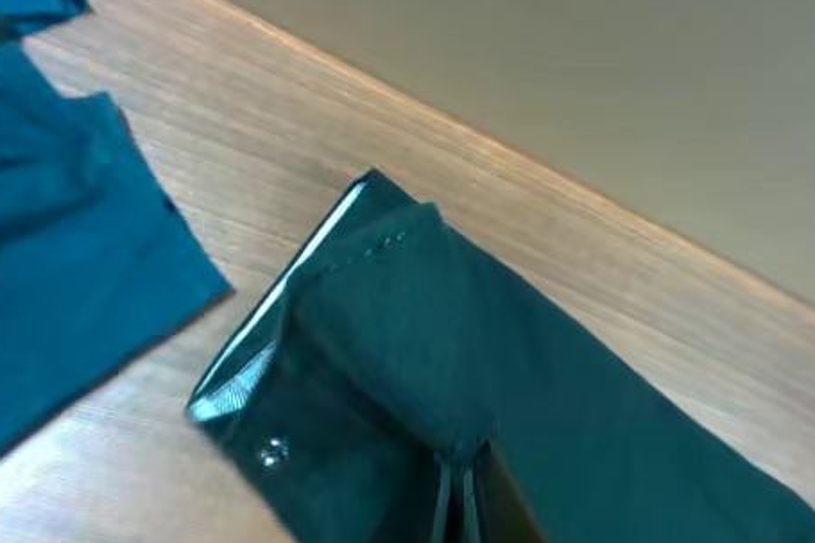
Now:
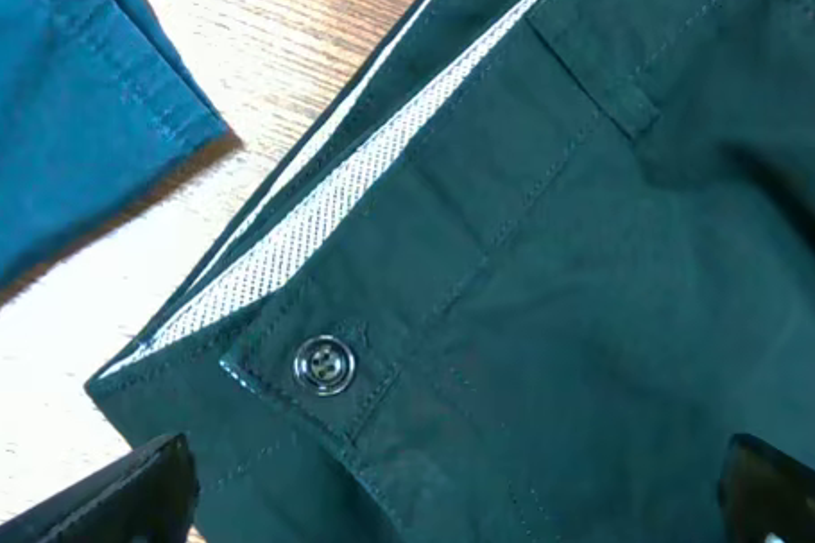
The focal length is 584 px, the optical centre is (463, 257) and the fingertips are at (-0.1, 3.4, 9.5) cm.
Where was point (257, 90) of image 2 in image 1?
[241, 263]
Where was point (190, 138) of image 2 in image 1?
[214, 291]
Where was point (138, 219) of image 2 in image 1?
[183, 333]
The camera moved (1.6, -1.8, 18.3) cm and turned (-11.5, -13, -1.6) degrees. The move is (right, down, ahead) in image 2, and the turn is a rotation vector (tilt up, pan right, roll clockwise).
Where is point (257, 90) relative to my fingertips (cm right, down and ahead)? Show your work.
Same point in image 1: (241, 263)
Lens distortion: small
With the camera's turn undone = (241, 263) rotated by (11.5, 13, 1.6) degrees = (382, 143)
Disparity in x = 382 - 257 = 125 px
Pixels from centre = 382 - 463 = -81 px
Depth = (focal length × move right - pixels from centre × move ahead) / disparity = (584 × 1.6 - (-81) × 18.3) / 125 = (934.4 - (-1482.3)) / 125 = 2416.7 / 125 = 19.3 cm
Right of the camera = (x - centre x) × depth / focal length = (257 - 463) × 19.3 / 584 = -6.8 cm
Down from the camera = (y - centre y) × depth / focal length = (90 - 257) × 19.3 / 584 = -5.5 cm
Offset = (right, down, depth) - fingertips = (-6.8, -5.5, 19.3) - (-0.1, 3.4, 9.5) = (-6.7, -8.9, 9.8) cm
Between the fingers? no
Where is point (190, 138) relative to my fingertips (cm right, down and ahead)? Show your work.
Same point in image 1: (214, 291)
Lens distortion: small
With the camera's turn undone = (214, 291) rotated by (11.5, 13, 1.6) degrees = (359, 170)
Disparity in x = 359 - 190 = 169 px
Pixels from centre = 359 - 463 = -104 px
Depth = (focal length × move right - pixels from centre × move ahead) / disparity = (584 × 1.6 - (-104) × 18.3) / 169 = (934.4 - (-1903.2)) / 169 = 2837.6 / 169 = 16.8 cm
Right of the camera = (x - centre x) × depth / focal length = (190 - 463) × 16.8 / 584 = -7.9 cm
Down from the camera = (y - centre y) × depth / focal length = (138 - 257) × 16.8 / 584 = -3.4 cm
Offset = (right, down, depth) - fingertips = (-7.9, -3.4, 16.8) - (-0.1, 3.4, 9.5) = (-7.8, -6.8, 7.3) cm
Between the fingers? no
